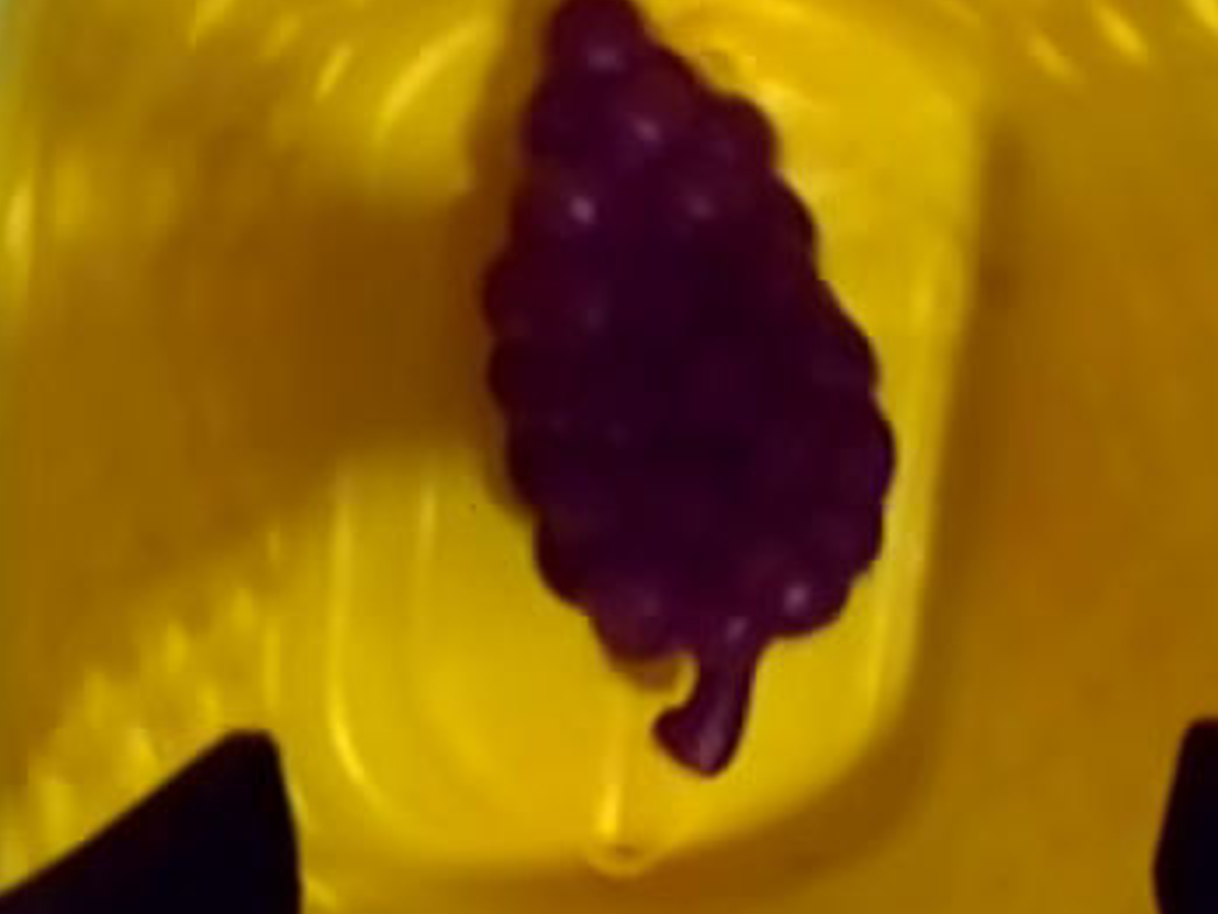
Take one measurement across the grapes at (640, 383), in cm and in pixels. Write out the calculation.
Real span ≈ 6.7 cm
Edge pixels: (506, 445), (834, 296)
Span in the image = √((834 − 506)² + (445 − 296)²) = 360 px
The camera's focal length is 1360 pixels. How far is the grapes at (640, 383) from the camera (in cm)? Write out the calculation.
Depth = focal length × real span / span in the image = 1360 × 6.7 / 360 = 25.3 cm
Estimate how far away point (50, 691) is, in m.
0.180
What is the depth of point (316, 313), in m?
0.253
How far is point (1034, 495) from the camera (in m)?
0.258
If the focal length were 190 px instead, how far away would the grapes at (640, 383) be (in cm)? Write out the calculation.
Depth = focal length × real span / span in the image = 190 × 6.7 / 360 = 3.5 cm
